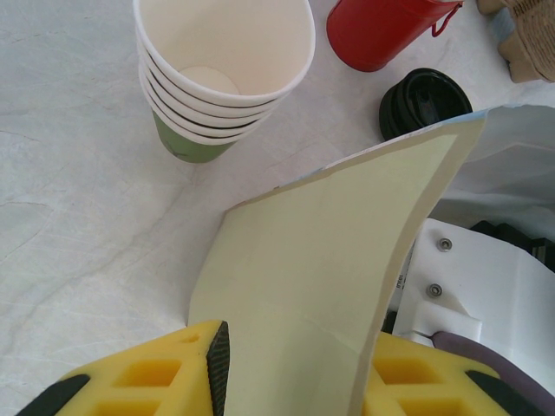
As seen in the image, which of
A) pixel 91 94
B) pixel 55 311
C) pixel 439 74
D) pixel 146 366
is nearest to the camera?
pixel 146 366

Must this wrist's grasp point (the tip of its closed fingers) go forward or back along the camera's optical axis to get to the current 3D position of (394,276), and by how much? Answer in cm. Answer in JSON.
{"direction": "back", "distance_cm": 2.7}

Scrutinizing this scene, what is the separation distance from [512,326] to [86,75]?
347 millimetres

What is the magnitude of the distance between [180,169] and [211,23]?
0.454ft

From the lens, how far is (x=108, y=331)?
0.278 m

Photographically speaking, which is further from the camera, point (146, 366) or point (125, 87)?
point (125, 87)

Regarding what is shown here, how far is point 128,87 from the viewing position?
30.9 cm

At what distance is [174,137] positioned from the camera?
0.236 meters

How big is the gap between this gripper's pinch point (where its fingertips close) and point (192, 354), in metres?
0.029

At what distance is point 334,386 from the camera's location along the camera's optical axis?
68mm

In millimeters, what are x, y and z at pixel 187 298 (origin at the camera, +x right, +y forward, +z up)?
(-75, 302, -79)

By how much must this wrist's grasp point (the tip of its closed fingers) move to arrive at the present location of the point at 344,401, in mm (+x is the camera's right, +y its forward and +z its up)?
(13, -28, -2)

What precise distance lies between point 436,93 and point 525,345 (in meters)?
0.319

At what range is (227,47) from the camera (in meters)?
0.235

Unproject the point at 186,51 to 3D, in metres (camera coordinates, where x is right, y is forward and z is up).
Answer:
(-0.060, 0.235, 0.110)

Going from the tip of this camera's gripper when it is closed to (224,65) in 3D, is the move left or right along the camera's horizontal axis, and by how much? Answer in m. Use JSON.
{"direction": "left", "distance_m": 0.037}

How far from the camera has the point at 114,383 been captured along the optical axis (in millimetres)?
60

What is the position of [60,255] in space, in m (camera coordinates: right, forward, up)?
(-0.173, 0.274, -0.037)

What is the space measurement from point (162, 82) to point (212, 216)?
0.549ft

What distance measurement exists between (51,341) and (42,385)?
3.3cm

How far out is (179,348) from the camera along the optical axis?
0.238 ft

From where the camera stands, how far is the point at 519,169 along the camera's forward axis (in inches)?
4.67

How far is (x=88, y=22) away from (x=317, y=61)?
0.230 metres

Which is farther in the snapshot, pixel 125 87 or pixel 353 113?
pixel 353 113

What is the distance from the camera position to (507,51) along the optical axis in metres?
0.468

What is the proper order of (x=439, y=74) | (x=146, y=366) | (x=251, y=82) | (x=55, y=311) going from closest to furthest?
(x=146, y=366)
(x=251, y=82)
(x=55, y=311)
(x=439, y=74)
